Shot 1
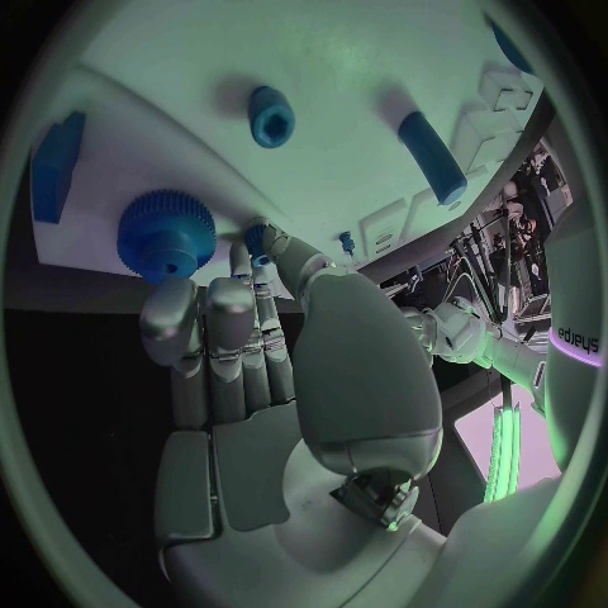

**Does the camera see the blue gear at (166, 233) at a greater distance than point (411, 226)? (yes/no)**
no

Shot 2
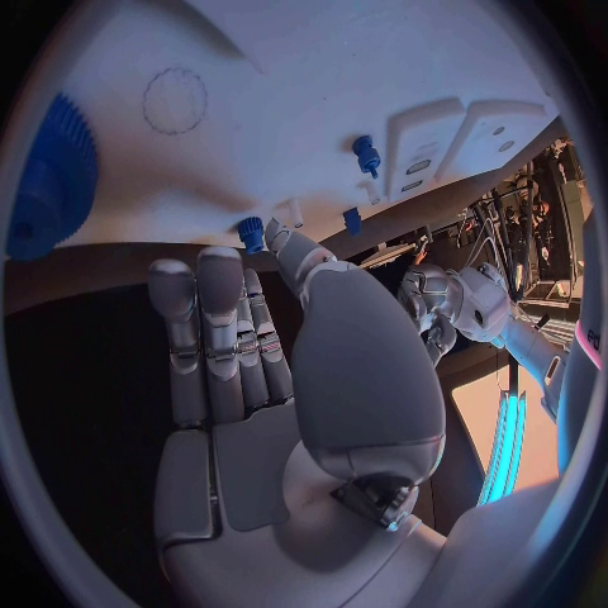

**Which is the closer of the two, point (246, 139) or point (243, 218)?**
point (246, 139)

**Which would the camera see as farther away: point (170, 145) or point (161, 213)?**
point (161, 213)

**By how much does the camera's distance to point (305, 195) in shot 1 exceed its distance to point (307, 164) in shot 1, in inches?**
0.9 inches

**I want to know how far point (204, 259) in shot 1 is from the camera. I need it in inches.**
4.0 inches

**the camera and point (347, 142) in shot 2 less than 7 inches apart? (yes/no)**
yes

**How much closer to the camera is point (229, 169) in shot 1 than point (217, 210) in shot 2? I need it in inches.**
1.3 inches

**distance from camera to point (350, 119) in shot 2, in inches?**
2.7 inches

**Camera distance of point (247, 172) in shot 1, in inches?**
2.7 inches

